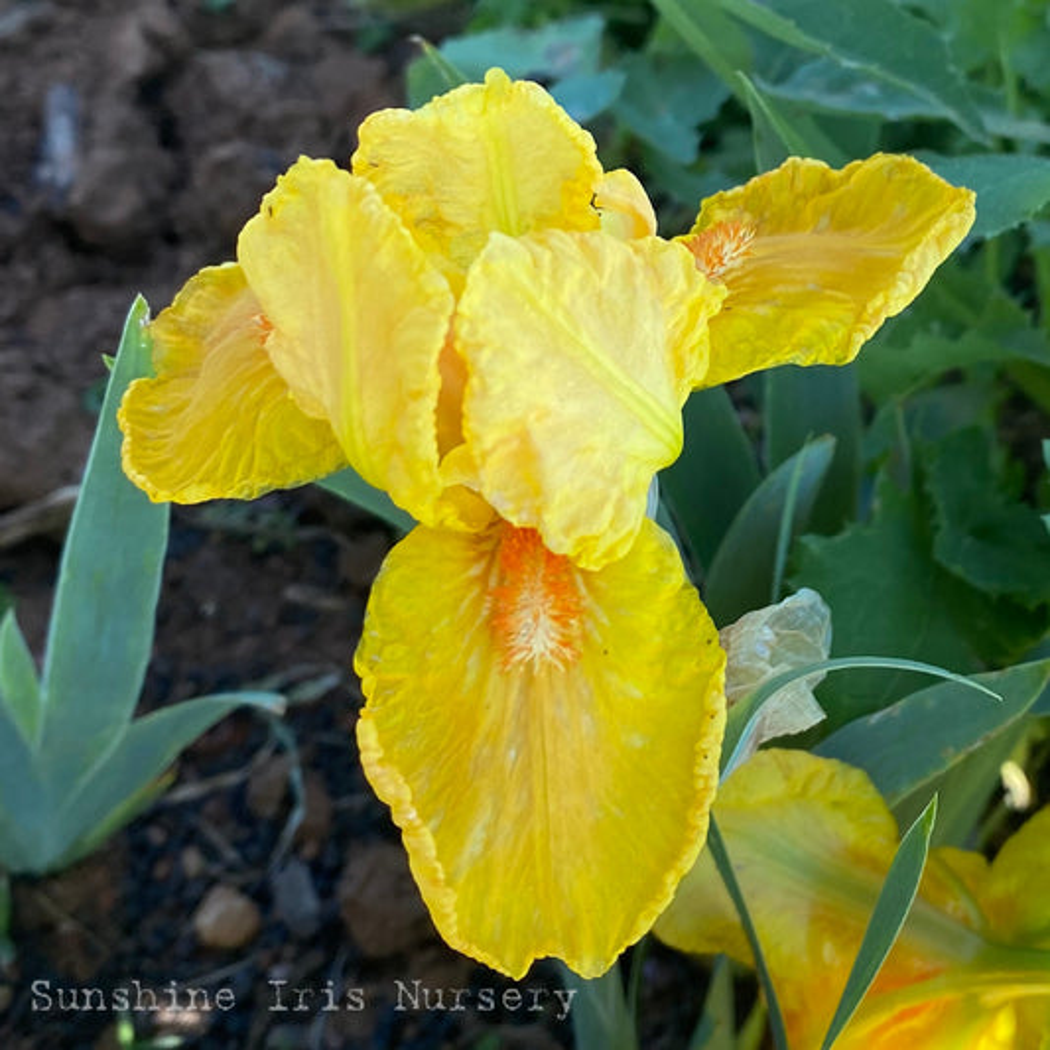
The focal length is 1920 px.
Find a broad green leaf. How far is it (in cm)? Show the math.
Pixel: (101, 593)
Opposite edges: (65, 787), (140, 298)
Span in the image = sqrt((140 - 65)^2 + (787 - 298)^2) = 495 px
Physical span ≈ 7.9 cm
Depth = focal length * physical span / span in the image = 1920 * 7.9 / 495 = 30.6 cm
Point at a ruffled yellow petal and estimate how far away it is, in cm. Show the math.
Pixel: (542, 739)
Opposite edges: (507, 526), (578, 972)
Span in the image = sqrt((578 - 507)^2 + (972 - 526)^2) = 452 px
Physical span ≈ 5.5 cm
Depth = focal length * physical span / span in the image = 1920 * 5.5 / 452 = 23.4 cm
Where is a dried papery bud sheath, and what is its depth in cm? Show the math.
Pixel: (775, 658)
Opposite edges: (749, 753), (794, 593)
Span in the image = sqrt((794 - 749)^2 + (753 - 593)^2) = 166 px
Physical span ≈ 2.2 cm
Depth = focal length * physical span / span in the image = 1920 * 2.2 / 166 = 25.4 cm
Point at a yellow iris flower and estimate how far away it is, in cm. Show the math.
Pixel: (523, 473)
Opposite edges: (499, 71), (523, 970)
Span in the image = sqrt((523 - 499)^2 + (970 - 71)^2) = 899 px
Physical span ≈ 11.1 cm
Depth = focal length * physical span / span in the image = 1920 * 11.1 / 899 = 23.7 cm
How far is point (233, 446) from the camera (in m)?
0.258
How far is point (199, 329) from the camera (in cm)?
27.5
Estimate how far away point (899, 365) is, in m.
0.340
